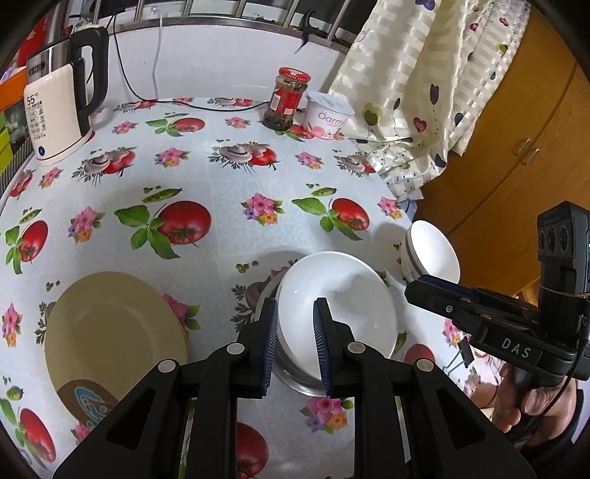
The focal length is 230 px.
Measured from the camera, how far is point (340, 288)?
0.21m

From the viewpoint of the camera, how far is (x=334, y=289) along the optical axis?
0.671ft

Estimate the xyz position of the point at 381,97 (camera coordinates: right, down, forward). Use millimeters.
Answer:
(246, -423, 501)

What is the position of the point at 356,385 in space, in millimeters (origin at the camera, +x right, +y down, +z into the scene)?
(21, 47, 65)

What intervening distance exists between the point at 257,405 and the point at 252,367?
0.459ft

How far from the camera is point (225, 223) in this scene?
0.27 meters

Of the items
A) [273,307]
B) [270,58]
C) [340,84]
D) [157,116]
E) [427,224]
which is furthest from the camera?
[340,84]

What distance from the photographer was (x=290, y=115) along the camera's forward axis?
0.41 metres

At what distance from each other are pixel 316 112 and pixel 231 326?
0.44 m

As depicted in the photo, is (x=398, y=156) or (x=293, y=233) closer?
(x=293, y=233)

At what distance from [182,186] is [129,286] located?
0.539ft

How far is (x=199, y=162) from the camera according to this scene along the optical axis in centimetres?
31.2

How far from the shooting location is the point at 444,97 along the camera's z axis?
393mm

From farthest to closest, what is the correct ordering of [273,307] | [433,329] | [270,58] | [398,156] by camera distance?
[398,156]
[270,58]
[433,329]
[273,307]

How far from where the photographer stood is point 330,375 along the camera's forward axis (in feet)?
0.23

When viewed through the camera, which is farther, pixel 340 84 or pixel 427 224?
pixel 340 84

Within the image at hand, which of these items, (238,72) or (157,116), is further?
(238,72)

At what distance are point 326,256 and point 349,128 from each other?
580mm

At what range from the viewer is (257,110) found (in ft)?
1.55

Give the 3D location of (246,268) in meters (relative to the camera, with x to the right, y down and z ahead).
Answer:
(-0.051, 0.022, 0.244)

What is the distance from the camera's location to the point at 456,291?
148 mm

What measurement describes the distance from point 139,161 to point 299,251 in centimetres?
28.3

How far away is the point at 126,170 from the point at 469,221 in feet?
3.72
